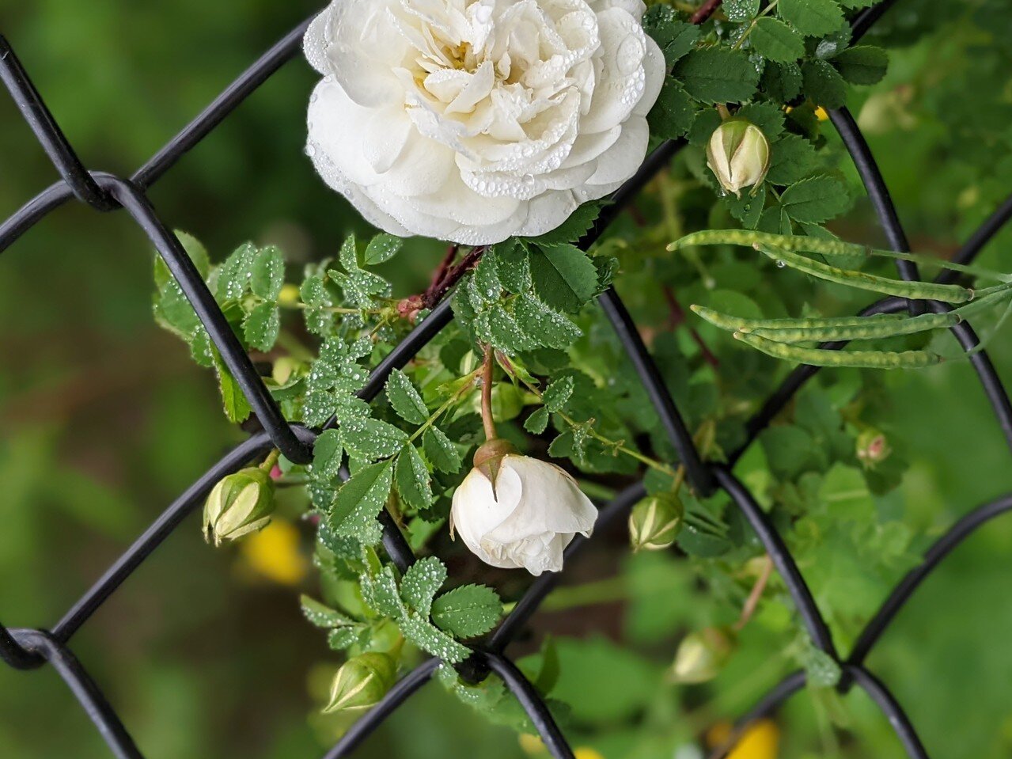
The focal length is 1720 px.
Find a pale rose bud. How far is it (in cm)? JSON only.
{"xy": [518, 511], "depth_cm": 27.1}
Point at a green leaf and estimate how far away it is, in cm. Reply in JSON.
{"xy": [718, 74], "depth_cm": 27.0}
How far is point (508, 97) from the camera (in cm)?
25.5
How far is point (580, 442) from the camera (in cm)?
29.5
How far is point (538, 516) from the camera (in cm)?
27.1
